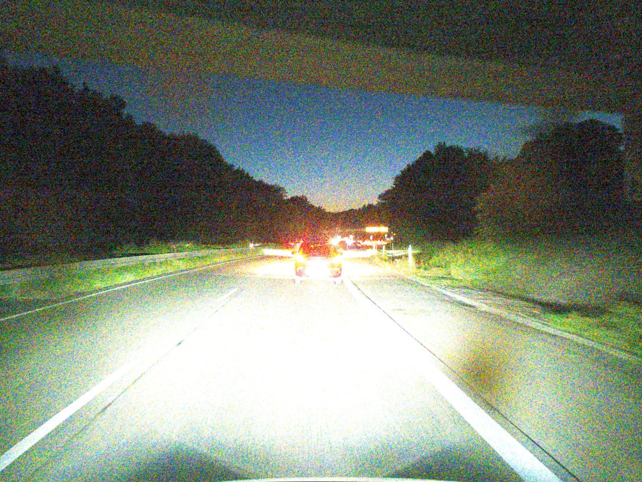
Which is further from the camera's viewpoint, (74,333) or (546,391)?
(74,333)

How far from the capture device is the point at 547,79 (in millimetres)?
17446

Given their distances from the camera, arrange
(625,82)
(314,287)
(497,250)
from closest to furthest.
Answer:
(625,82)
(314,287)
(497,250)

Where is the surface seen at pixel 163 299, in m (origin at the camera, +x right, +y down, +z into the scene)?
(-3.97, 1.41, 16.26)

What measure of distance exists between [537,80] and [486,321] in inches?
304

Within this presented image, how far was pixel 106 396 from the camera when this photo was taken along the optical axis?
6.26 meters

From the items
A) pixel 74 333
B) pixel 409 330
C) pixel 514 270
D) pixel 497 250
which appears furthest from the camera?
pixel 497 250

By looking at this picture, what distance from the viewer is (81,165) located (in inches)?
2729

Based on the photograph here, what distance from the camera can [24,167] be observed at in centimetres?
5948

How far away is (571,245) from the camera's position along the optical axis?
24.8 m

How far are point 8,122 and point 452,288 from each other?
49.4 meters

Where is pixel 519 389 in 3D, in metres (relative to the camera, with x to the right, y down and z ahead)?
(2.12, 1.51, 6.96)

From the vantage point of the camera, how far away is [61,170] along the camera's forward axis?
64821 mm

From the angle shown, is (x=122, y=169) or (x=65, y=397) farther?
(x=122, y=169)

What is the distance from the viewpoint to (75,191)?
63.1 metres

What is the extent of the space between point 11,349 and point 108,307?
5532 mm

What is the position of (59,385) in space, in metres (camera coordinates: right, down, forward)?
(-2.71, 1.43, 6.69)

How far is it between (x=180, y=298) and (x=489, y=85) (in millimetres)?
10198

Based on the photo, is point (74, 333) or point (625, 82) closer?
point (74, 333)

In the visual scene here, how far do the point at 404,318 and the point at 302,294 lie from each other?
5587 millimetres

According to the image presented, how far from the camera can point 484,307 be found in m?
16.2

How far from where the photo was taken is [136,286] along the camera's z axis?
20.6 m

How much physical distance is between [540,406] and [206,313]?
834cm
